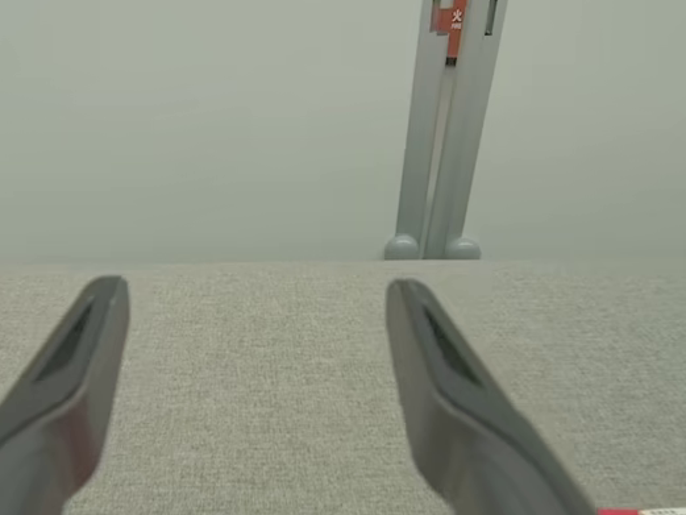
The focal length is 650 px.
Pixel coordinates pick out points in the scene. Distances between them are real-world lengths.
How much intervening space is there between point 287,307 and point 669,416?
194 millimetres

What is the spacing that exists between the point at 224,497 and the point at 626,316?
0.856 ft

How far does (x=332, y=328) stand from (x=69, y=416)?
28.7cm

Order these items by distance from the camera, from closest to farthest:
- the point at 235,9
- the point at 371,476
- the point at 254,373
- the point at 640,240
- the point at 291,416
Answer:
the point at 371,476, the point at 291,416, the point at 254,373, the point at 235,9, the point at 640,240

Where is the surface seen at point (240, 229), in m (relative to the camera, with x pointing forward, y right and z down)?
(0.734, -0.119, -0.033)

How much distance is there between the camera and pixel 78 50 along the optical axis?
611 millimetres

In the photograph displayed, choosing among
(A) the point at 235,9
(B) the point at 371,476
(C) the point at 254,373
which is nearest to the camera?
(B) the point at 371,476

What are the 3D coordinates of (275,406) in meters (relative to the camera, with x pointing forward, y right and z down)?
(0.294, -0.031, 0.068)

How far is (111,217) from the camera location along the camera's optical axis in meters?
0.70

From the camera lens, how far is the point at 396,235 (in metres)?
0.77

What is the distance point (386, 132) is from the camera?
706 mm

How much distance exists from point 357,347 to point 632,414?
0.13 meters

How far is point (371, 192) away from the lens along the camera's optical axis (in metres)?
0.74

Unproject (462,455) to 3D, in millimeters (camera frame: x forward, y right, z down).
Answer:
(82, 14, 24)

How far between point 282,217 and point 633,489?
0.52 m

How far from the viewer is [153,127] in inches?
25.98

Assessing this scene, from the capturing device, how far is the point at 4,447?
66mm

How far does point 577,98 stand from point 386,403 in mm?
519

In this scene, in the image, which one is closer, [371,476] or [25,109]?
[371,476]

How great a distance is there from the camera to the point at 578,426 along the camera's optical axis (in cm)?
30.3

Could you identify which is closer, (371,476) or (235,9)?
(371,476)

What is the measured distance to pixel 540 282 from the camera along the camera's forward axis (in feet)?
1.42

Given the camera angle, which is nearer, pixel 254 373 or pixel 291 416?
pixel 291 416
